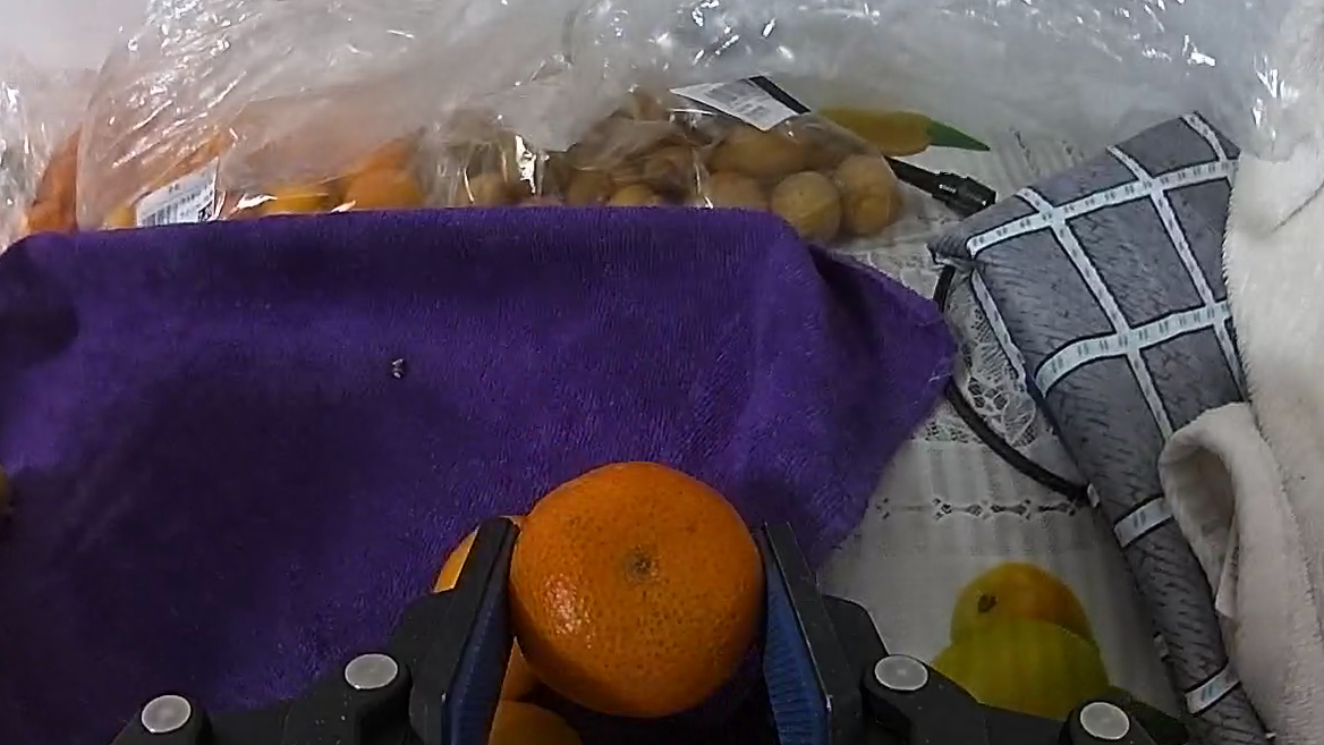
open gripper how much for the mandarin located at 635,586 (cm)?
roughly 3.8 cm

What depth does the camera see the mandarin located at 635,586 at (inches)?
roughly 3.7 in

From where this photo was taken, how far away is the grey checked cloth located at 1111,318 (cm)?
roughly 14.7 cm

